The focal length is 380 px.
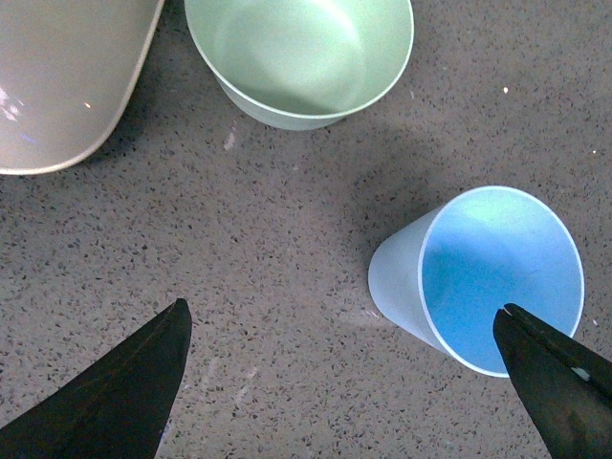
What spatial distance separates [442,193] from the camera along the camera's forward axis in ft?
0.82

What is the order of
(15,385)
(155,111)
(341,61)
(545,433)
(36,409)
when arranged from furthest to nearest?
(341,61)
(155,111)
(15,385)
(545,433)
(36,409)

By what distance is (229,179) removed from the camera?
0.719 ft

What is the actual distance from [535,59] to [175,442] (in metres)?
0.35

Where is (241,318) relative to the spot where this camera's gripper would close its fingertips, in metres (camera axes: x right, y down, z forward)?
(-0.044, 0.025, 0.107)

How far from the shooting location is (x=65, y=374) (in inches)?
7.36

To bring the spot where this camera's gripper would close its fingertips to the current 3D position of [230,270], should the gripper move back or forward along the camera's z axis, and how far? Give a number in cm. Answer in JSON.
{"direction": "forward", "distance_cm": 11.0}

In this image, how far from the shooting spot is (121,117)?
21.1 cm

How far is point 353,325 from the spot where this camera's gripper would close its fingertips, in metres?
0.13

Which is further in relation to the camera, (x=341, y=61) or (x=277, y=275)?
(x=341, y=61)

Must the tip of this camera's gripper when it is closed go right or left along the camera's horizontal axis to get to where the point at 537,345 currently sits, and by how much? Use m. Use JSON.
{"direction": "right", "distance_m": 0.043}

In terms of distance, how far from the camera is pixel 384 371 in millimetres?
222

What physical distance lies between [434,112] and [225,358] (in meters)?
0.20

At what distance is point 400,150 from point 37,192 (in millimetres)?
209

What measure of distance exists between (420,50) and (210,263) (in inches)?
7.98

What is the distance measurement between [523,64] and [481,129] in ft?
0.23

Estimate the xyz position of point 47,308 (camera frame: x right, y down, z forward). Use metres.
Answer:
(-0.130, 0.037, 0.190)

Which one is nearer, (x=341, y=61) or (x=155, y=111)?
(x=155, y=111)

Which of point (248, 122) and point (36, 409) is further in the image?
point (248, 122)

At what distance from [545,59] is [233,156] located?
25.0 centimetres

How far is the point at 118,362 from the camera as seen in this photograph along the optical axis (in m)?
0.07

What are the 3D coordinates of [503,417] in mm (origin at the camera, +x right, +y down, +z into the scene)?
(121, 112, 232)

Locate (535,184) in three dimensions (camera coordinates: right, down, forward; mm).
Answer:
(162, -36, 267)

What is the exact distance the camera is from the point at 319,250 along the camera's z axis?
0.23 meters

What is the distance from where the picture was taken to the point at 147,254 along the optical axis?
0.20 m

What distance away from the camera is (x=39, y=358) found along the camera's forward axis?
0.609 feet

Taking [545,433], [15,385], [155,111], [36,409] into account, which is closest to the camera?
[36,409]
